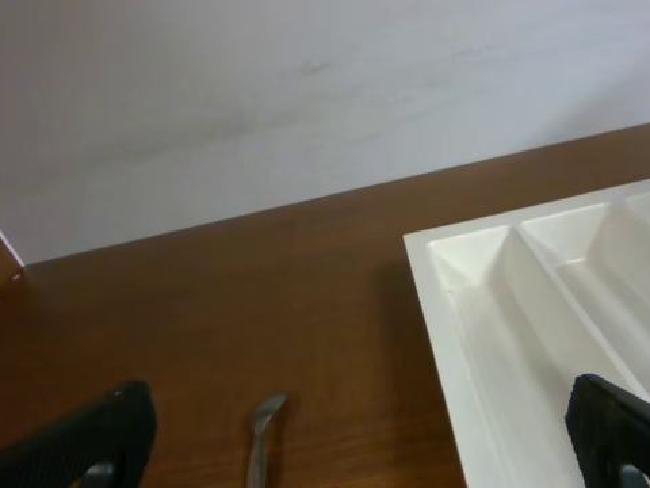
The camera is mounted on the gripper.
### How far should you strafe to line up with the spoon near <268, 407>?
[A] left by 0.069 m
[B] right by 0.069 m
[A] left by 0.069 m

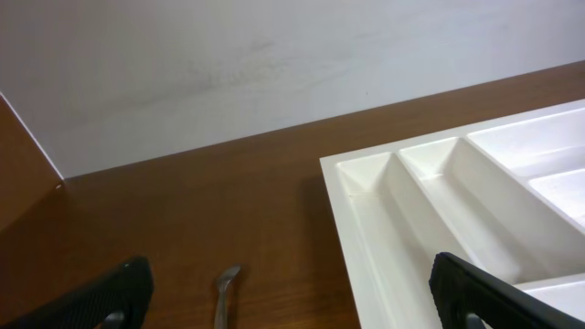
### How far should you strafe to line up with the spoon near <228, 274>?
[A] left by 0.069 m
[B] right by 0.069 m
[A] left by 0.069 m

